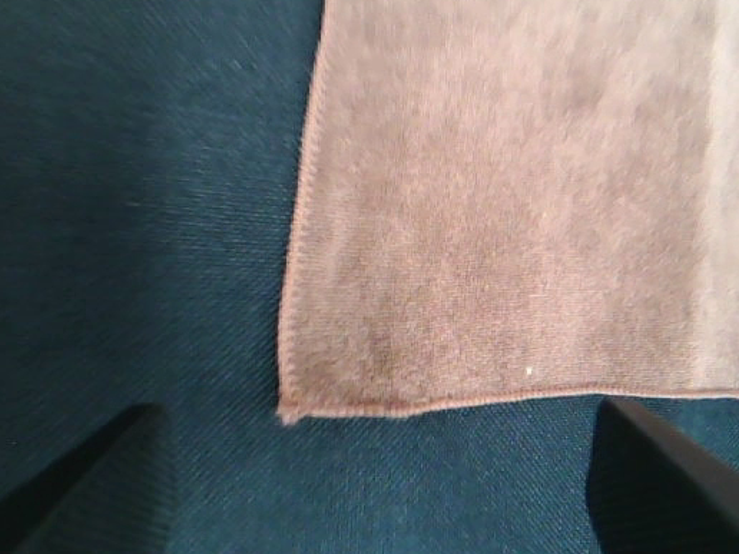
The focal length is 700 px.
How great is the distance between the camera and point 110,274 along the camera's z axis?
0.170m

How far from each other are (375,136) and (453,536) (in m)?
0.129

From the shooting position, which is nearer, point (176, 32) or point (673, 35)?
point (176, 32)

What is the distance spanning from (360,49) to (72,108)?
8.1cm

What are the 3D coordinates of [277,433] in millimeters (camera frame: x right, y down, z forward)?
(-25, 42, 193)

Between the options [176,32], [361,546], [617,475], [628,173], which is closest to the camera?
[617,475]

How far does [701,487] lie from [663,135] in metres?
0.212

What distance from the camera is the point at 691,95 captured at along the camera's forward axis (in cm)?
27.8

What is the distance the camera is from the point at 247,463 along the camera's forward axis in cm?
18.9

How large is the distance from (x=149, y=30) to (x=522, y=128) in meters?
0.123

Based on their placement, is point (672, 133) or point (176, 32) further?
point (672, 133)

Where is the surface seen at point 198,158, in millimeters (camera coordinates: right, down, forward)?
(-43, -30, 177)

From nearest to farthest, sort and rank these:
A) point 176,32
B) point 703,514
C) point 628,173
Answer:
point 703,514 < point 176,32 < point 628,173

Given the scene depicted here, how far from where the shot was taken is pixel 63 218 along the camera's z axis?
0.537 ft

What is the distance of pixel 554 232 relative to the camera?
245 mm

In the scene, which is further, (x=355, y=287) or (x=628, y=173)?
(x=628, y=173)

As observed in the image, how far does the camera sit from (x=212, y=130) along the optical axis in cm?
17.9

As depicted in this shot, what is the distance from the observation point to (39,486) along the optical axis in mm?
90

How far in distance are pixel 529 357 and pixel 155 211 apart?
0.436ft

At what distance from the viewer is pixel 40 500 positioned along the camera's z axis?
0.086 meters

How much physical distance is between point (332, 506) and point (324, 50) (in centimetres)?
12.9

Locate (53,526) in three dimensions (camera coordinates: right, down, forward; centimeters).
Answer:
(-3.5, 2.8, 8.1)

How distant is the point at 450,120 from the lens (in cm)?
22.0
